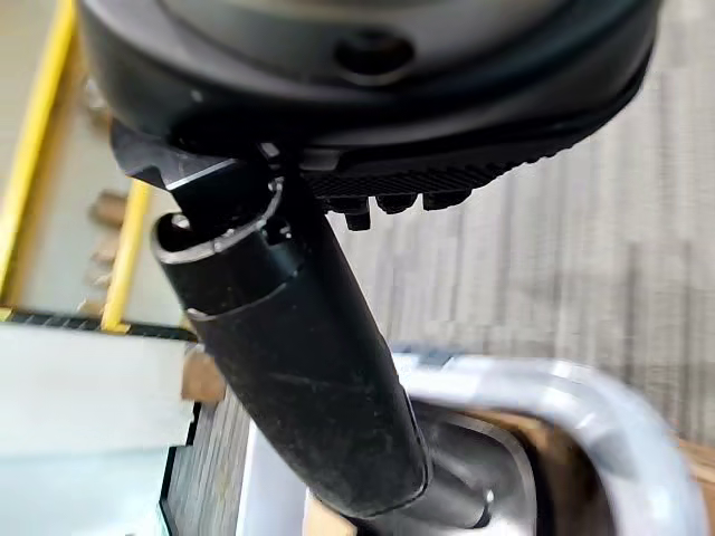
range offset pixel 676,102 behind pixel 418,485	15.8 inches.
range to pixel 232,246	2.3 inches.
lens-to-pixel 326,450 distance	3.2 inches.
pixel 680,124 depth	19.3 inches.
depth to pixel 660,162	19.9 inches.
distance from pixel 660,162 to pixel 326,450	26.5 inches.
depth to pixel 331,179	2.7 inches.
